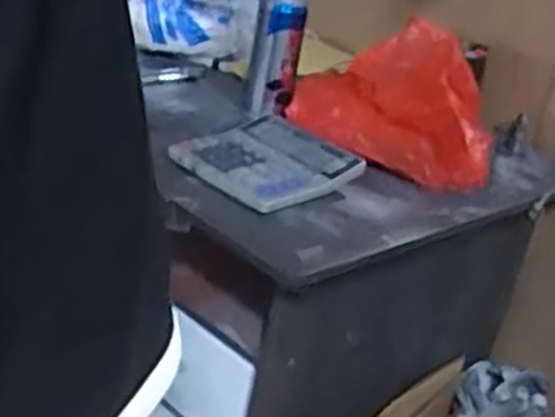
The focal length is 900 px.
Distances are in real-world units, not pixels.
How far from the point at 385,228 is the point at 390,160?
0.706 ft

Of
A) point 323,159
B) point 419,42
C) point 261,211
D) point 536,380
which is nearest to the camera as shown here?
point 261,211

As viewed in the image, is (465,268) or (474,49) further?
(474,49)

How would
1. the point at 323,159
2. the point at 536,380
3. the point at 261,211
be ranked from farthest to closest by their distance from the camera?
the point at 536,380
the point at 323,159
the point at 261,211

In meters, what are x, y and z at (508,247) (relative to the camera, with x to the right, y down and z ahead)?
(0.339, 0.057, 1.300)

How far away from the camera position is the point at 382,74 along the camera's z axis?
122.7 cm

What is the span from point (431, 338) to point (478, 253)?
0.476ft

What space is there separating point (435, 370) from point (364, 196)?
0.41m

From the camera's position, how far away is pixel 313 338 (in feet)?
3.39

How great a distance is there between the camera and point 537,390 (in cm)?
144.9

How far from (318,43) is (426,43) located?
0.48m

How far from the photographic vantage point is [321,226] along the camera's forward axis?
3.272 ft

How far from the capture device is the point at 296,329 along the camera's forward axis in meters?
1.00

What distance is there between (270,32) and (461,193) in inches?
13.56

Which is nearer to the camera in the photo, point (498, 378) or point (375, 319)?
point (375, 319)

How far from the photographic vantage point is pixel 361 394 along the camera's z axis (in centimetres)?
116.8

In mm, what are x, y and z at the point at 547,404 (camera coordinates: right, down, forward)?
(443, 321, 1454)

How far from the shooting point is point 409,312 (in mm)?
1185

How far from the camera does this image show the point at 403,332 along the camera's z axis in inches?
47.43

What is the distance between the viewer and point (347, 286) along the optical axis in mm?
1022

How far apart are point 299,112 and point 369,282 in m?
0.32

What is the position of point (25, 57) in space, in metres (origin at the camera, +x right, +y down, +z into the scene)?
(-0.059, -0.036, 0.213)

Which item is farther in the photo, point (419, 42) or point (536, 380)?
point (536, 380)
